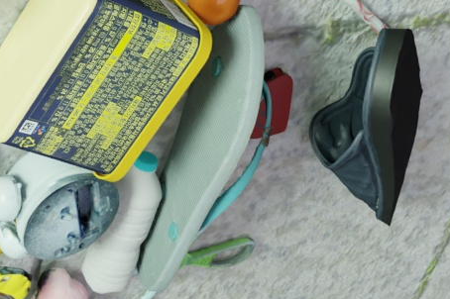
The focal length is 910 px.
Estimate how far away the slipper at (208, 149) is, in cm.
71.9
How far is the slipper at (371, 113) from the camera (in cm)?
79.5
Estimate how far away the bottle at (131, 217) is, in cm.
75.9
